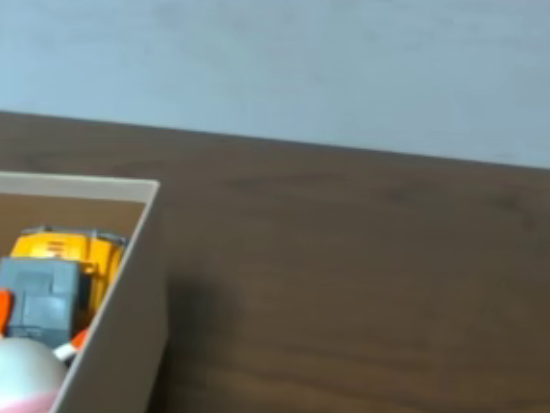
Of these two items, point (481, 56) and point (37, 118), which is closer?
point (481, 56)

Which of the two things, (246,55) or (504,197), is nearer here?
(504,197)

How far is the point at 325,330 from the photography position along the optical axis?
0.38 metres

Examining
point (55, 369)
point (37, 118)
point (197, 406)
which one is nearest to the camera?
point (55, 369)

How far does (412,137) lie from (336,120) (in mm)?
72

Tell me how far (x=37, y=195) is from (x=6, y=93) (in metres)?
0.38

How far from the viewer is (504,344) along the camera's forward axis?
0.37m

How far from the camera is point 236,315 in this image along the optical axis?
15.18 inches

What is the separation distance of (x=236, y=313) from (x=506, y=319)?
17.0cm

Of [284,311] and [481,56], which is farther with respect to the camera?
[481,56]

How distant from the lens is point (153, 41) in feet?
1.92

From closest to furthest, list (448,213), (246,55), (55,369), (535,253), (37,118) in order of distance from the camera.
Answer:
(55,369) < (535,253) < (448,213) < (246,55) < (37,118)

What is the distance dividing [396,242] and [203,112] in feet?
0.80

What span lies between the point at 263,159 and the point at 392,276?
20.2cm

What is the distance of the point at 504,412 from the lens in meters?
0.33

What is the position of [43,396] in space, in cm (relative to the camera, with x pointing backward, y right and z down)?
(-22.3, -8.4, 6.9)

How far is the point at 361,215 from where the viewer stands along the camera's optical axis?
501 millimetres

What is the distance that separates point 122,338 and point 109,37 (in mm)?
408

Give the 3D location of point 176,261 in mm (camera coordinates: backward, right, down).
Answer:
(-433, -68, 39)

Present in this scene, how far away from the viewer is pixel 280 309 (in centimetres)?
39.3

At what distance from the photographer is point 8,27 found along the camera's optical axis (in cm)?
60.5

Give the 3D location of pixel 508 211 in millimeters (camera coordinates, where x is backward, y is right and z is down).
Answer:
(-515, 190, 4)

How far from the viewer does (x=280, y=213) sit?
0.50 metres
